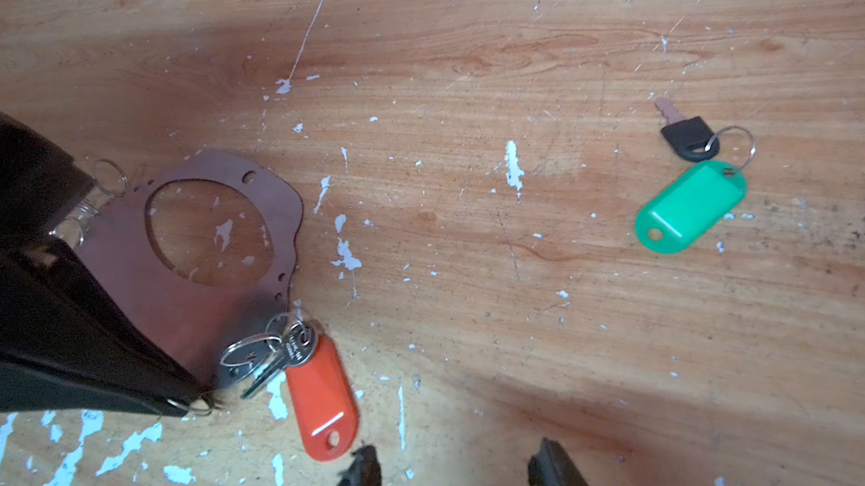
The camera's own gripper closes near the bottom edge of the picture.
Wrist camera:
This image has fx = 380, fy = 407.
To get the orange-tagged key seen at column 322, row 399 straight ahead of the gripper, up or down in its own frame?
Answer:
Move the gripper down.
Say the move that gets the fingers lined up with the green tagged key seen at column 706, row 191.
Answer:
That's 3.9 inches right and 1.6 inches up.
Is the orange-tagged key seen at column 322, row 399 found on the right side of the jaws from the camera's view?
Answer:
Nope.
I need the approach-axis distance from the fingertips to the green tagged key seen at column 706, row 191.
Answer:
Around 3.3 inches forward.
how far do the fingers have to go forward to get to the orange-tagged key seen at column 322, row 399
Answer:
Estimated 1.9 inches.
